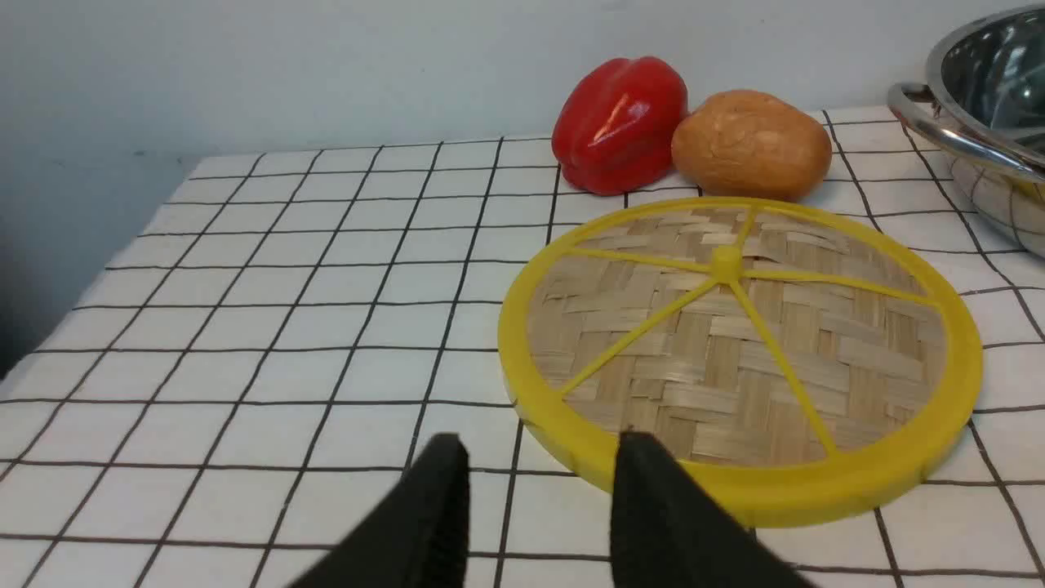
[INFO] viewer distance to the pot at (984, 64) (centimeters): 45.4
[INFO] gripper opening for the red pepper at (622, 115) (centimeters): 7.1
